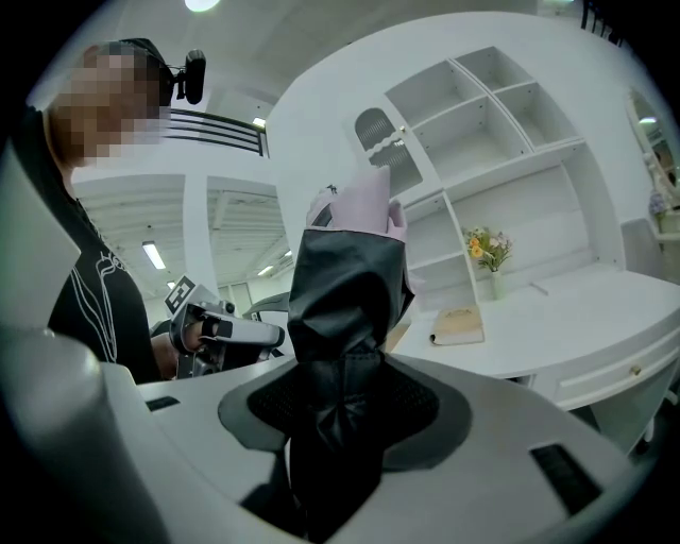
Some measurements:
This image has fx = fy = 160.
So how far away from us is the umbrella at pixel [350, 286] in this picture (millimetres)?
Close to 81 millimetres.
what is distance of the spot at pixel [459, 304] to the camera
Measure in millimetres.
Looks like 751 millimetres.
Tell me if the spot at pixel [341, 326] is nearer to the camera than 100 millimetres. Reply YES or NO.
YES
closer to camera: the spot at pixel [461, 222] or the spot at pixel [299, 137]?
The spot at pixel [461, 222] is closest.
If I'm looking through this camera, how far away is the spot at pixel [267, 230] (millimetres)?
That's 3250 millimetres.
Give the depth of the spot at pixel [457, 298] relative to the camera. Measure in millimetres.
758 millimetres or so.
How far does the camera sit from the spot at pixel [420, 225] (millimetres)?
I'd say 830 millimetres.
